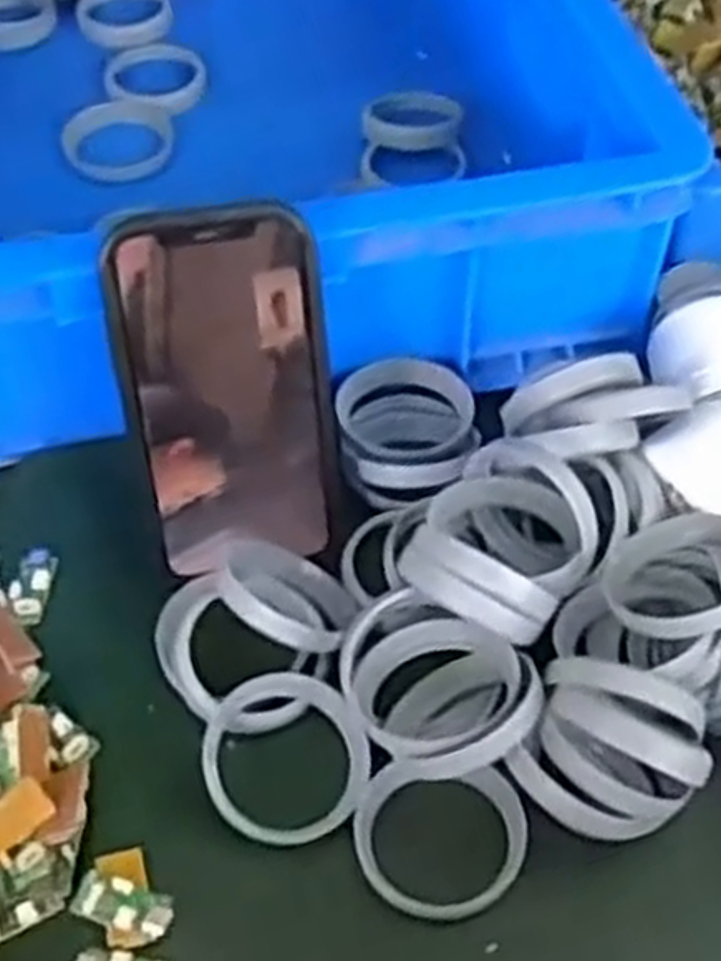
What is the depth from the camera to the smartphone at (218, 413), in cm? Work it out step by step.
Edges: (154, 213), (207, 572)
Actual size across the line of sight: about 13.6 cm
Apparent size = sqrt((207 - 154)^2 + (572 - 213)^2) = 363 px
Focal length: about 1250 px
Distance = focal length * actual size / apparent size = 1250 * 13.6 / 363 = 46.8 cm
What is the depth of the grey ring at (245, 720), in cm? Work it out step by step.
Edges: (286, 671), (286, 848)
Actual size across the line of sight: about 6.2 cm
Apparent size = 848 - 671 = 177 px
Distance = focal length * actual size / apparent size = 1250 * 6.2 / 177 = 43.8 cm
